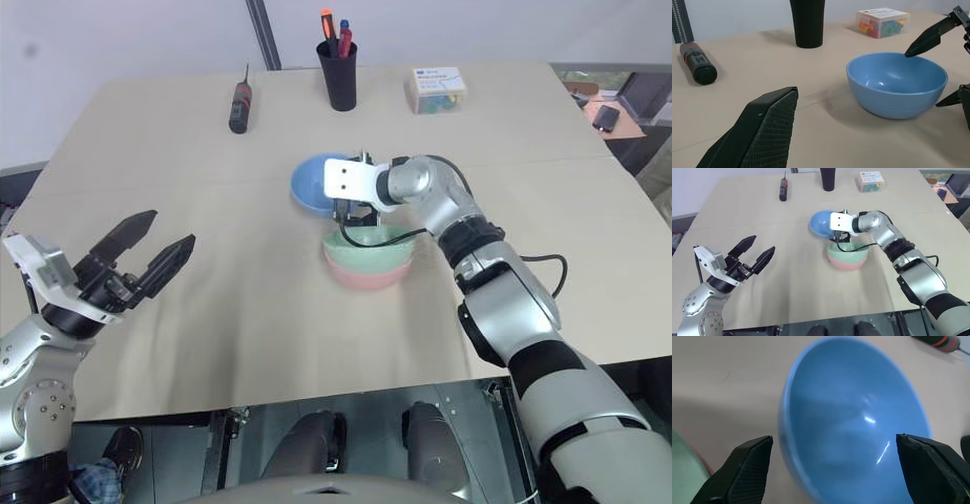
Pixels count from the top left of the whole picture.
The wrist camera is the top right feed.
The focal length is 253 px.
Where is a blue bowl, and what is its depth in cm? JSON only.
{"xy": [896, 86], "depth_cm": 39.2}
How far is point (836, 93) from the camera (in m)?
0.393
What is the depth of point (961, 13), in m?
0.315
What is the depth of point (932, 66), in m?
0.354
